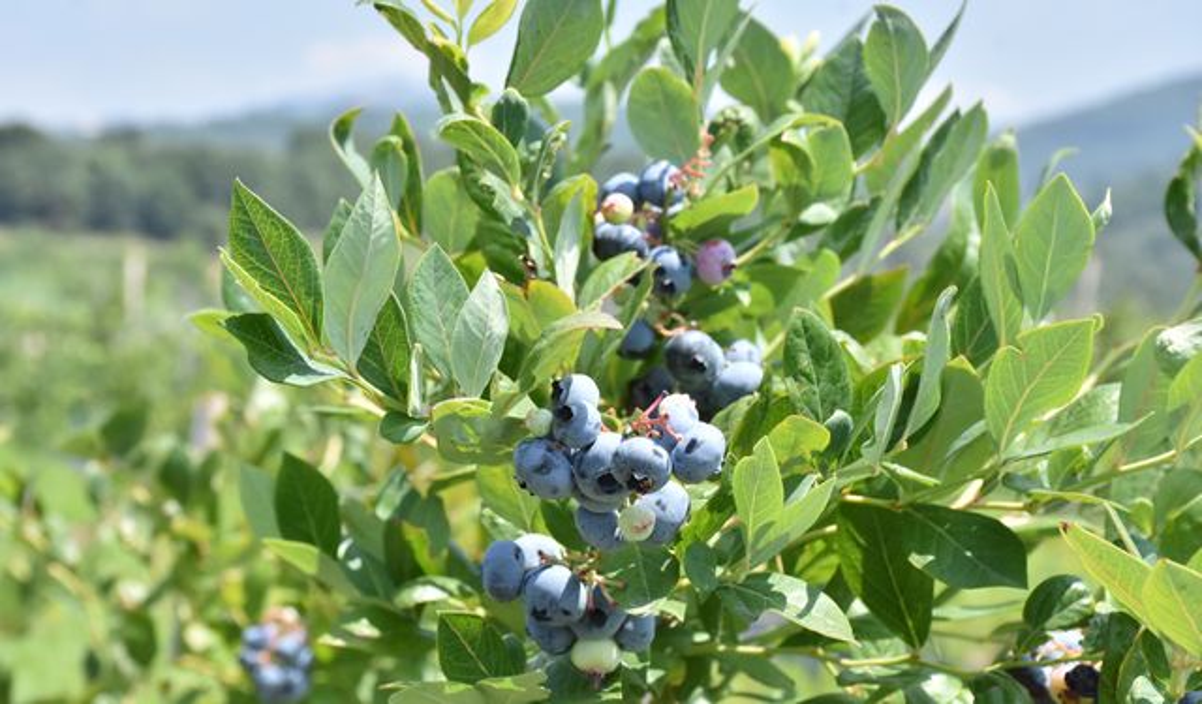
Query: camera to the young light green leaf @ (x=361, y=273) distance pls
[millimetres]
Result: approximately 450 mm
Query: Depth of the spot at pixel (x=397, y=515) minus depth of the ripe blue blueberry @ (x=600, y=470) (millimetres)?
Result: approximately 137 mm
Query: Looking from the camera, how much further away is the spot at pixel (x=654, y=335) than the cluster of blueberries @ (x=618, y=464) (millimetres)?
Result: approximately 100 mm
